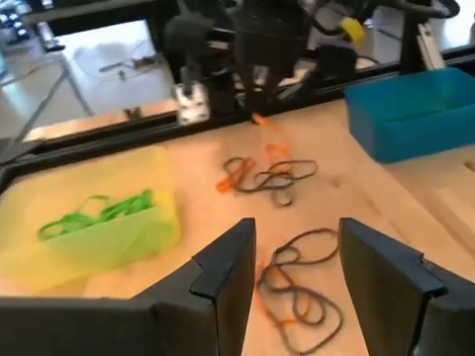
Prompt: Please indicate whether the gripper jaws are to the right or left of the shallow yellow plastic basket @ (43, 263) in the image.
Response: Right

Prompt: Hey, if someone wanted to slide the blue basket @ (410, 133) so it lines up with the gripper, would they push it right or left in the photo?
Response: Left

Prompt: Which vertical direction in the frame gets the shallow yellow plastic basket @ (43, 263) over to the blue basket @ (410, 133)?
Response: Up

